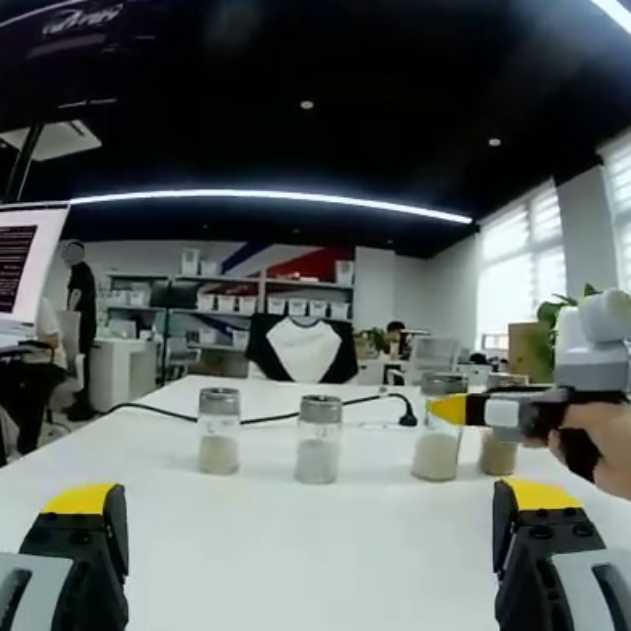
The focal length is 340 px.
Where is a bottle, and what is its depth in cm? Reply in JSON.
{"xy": [318, 461], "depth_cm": 32.7}
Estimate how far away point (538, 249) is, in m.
2.789
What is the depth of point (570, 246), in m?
2.297
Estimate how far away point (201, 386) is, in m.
0.916
